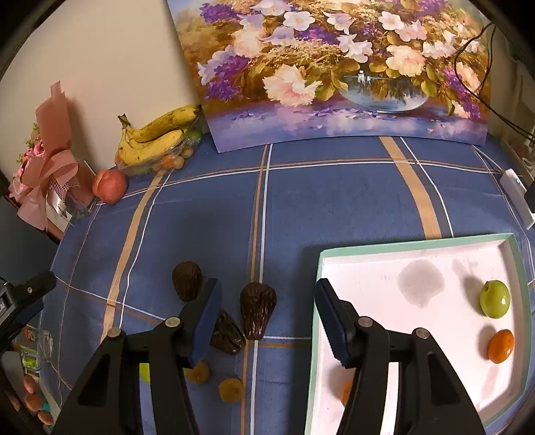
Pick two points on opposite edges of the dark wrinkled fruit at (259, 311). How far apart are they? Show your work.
Physical size ≈ 2.9 cm
Edge pixels: (240, 311), (273, 311)
Size in pixels = 273 - 240 = 33 px
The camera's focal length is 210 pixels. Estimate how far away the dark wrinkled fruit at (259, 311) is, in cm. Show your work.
Depth = focal length * physical size / size in pixels = 210 * 2.9 / 33 = 18.5 cm
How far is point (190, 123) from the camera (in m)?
0.331
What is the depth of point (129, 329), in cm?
20.6
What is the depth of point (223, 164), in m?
0.329
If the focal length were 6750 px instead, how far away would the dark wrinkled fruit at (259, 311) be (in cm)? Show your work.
Depth = focal length * physical size / size in pixels = 6750 * 2.9 / 33 = 593.2 cm
